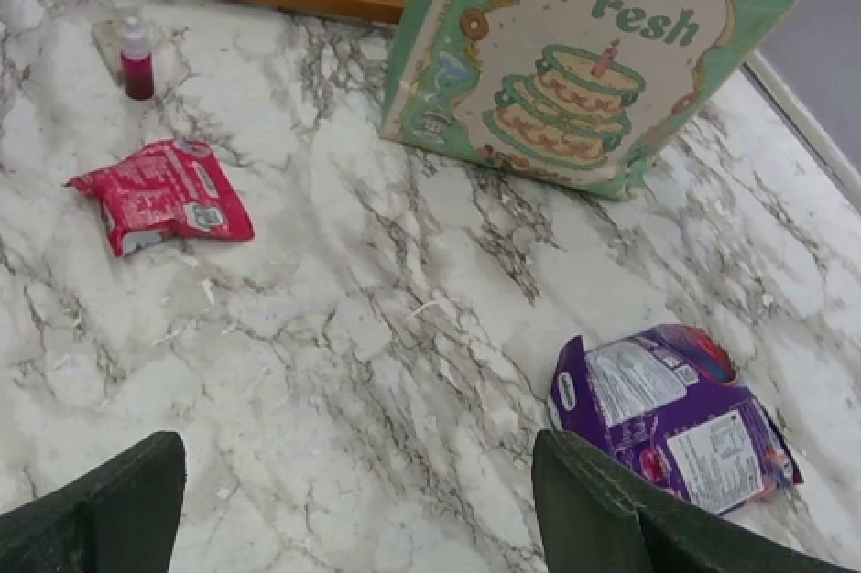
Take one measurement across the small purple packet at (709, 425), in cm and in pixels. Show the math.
True size: about 16.6 cm
Opposite edges: (568, 344), (801, 478)
Apparent size = sqrt((801 - 568)^2 + (478 - 344)^2) = 269 px
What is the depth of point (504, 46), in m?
0.433
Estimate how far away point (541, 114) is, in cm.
46.3
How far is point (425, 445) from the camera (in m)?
0.413
